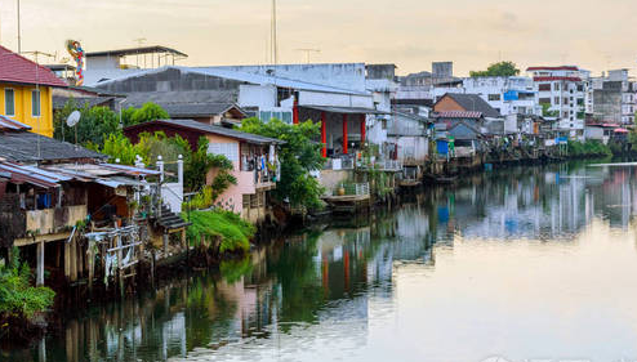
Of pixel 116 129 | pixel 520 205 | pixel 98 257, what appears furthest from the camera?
pixel 520 205

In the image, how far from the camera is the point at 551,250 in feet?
113

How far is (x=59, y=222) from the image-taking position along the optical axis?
2063 centimetres

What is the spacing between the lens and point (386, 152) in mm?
57654

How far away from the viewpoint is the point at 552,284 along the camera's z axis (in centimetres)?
2736

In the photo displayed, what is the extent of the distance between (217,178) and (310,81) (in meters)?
24.4

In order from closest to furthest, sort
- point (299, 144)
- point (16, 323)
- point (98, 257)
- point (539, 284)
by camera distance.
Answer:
1. point (16, 323)
2. point (98, 257)
3. point (539, 284)
4. point (299, 144)

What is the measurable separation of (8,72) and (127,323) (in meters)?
10.0

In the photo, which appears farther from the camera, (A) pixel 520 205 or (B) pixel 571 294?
(A) pixel 520 205

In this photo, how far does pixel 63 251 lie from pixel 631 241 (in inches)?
911

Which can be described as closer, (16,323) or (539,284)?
(16,323)

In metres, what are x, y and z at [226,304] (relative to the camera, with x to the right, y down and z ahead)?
(-2.35, 3.16, 24.01)

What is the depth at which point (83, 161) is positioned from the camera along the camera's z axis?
25156 millimetres

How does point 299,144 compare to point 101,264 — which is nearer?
point 101,264

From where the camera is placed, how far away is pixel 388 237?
3827 cm

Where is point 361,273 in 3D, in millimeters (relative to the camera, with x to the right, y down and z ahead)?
(1350, 2903, 29463)

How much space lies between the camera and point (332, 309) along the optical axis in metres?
23.8

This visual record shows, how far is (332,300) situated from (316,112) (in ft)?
82.8

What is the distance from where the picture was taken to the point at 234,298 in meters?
24.8

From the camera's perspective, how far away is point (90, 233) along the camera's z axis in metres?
21.5

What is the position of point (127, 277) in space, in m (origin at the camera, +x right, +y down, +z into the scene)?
(-4.78, 2.41, 23.46)

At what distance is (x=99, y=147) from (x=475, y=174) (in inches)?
2019

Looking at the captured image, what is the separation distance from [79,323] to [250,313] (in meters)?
4.29
